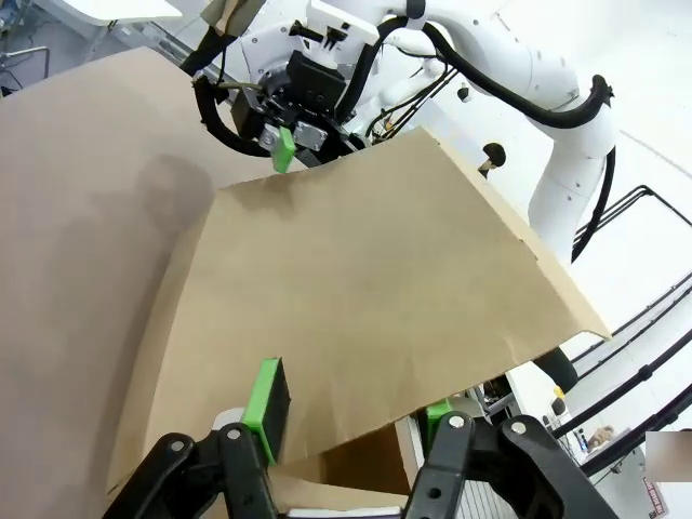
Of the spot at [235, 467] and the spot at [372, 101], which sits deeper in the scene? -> The spot at [372, 101]
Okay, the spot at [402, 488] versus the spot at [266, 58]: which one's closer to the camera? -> The spot at [402, 488]
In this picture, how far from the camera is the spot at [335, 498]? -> 18.5 centimeters
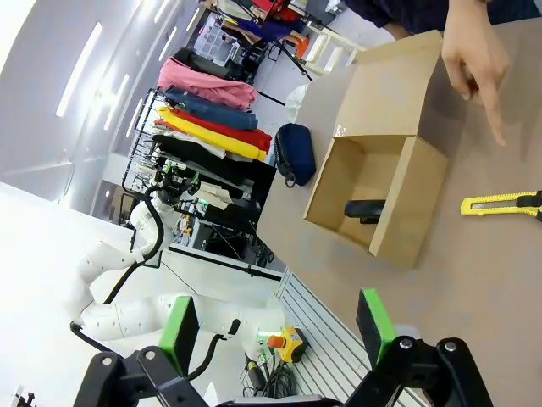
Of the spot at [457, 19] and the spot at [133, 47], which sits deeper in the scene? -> The spot at [133, 47]
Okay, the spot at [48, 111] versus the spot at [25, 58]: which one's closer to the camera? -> The spot at [25, 58]
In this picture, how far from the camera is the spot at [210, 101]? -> 200.5 centimeters
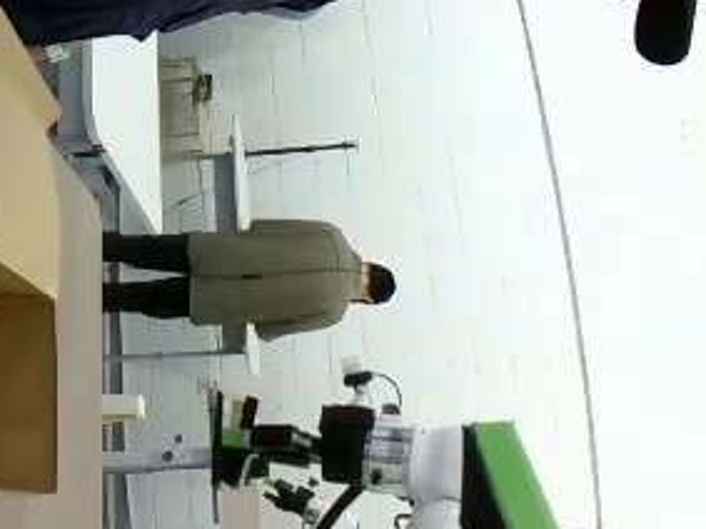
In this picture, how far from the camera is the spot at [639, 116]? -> 453.9 centimeters
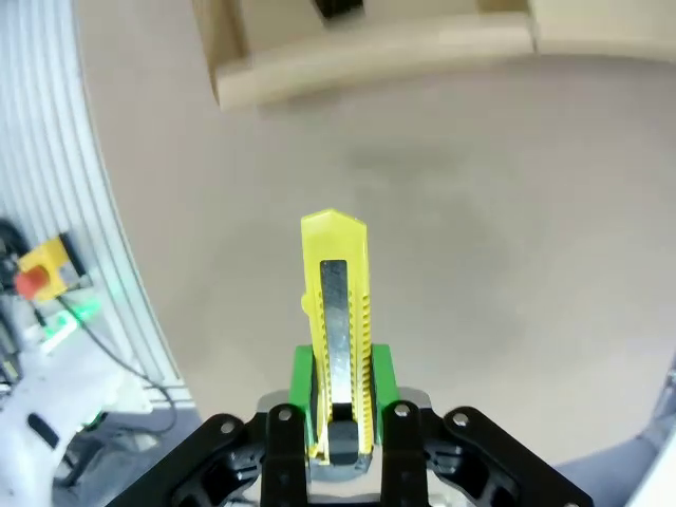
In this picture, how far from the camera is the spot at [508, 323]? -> 33.0 centimeters
